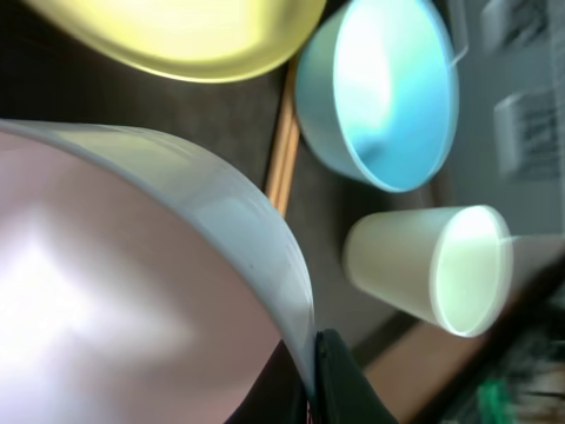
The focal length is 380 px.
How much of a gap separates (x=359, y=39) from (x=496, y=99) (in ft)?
0.386

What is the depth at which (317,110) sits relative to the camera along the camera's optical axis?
0.220 meters

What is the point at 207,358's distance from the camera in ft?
0.501

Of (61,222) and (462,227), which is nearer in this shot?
(61,222)

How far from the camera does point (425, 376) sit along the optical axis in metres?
0.333

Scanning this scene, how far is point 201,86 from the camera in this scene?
0.213 m

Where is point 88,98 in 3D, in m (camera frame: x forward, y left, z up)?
(0.184, 0.090, 0.053)

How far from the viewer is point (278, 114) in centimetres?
24.1

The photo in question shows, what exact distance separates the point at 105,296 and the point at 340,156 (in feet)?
0.454

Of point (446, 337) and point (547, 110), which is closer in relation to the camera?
point (547, 110)

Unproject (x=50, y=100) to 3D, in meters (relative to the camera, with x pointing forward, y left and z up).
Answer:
(0.176, 0.103, 0.050)

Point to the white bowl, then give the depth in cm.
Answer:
(71,259), 13.7 cm

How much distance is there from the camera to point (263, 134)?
235 millimetres

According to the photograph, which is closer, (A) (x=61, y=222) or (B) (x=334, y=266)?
(A) (x=61, y=222)

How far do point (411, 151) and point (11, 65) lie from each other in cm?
22.9

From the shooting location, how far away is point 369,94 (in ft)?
0.902

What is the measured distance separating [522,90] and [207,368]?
0.276m

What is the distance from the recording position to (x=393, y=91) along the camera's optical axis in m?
0.278
